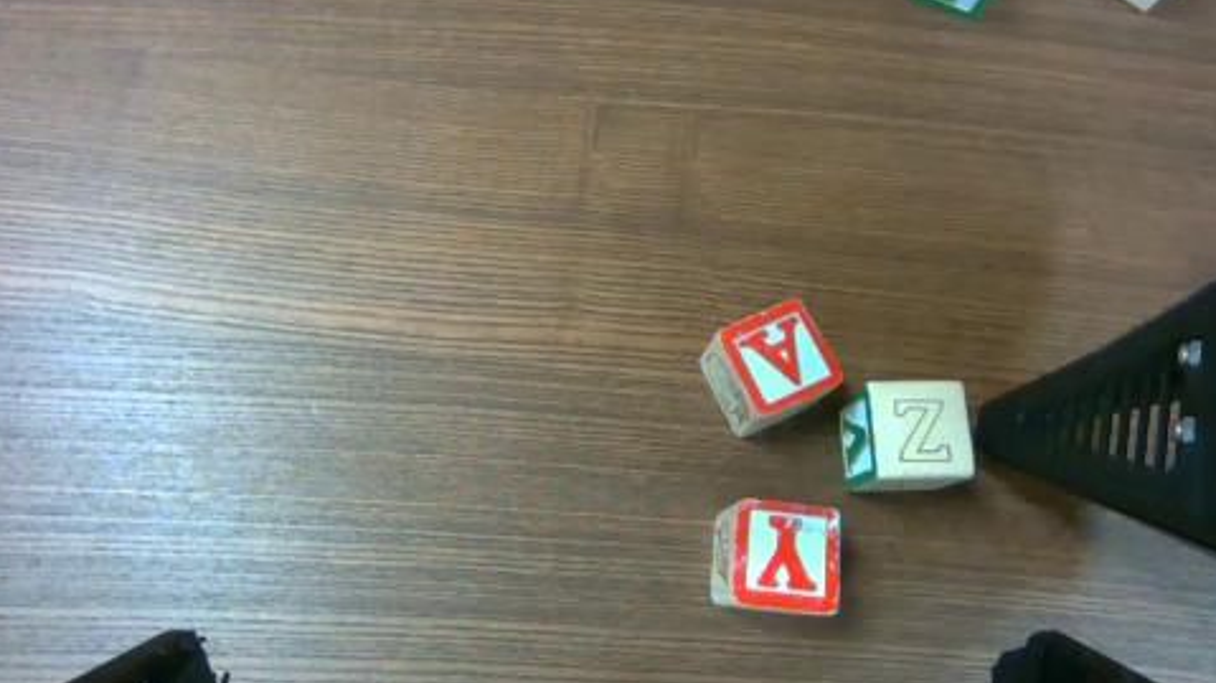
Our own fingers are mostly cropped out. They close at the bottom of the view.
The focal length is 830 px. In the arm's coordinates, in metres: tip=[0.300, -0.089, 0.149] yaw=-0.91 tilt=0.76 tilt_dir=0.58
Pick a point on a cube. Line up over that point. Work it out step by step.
Cube: pixel (775, 562)
Where the gripper would land: (578, 653)
Gap right in the image: about 0.053 m
Gap up in the image: about 0.024 m
Image right, in the arm's axes = (cos(yaw), sin(yaw)) = (cos(-0.91), sin(-0.91)) = (0.614, -0.790)
Image up, in the arm's axes = (-sin(yaw), cos(yaw)) = (0.790, 0.614)
Move = gap right * image right + gap up * image up = 0.053 * (0.614, -0.790) + 0.024 * (0.790, 0.614) = (0.052, -0.027) m
Goal = tip + move = (0.300, -0.089) + (0.052, -0.027) = (0.352, -0.116) m
Distance to move = sqrt(0.052^2 + (-0.027)^2) = 0.059 m
Lined up to begin with (within 0.02 m)? 0.059 >= 0.02, so no
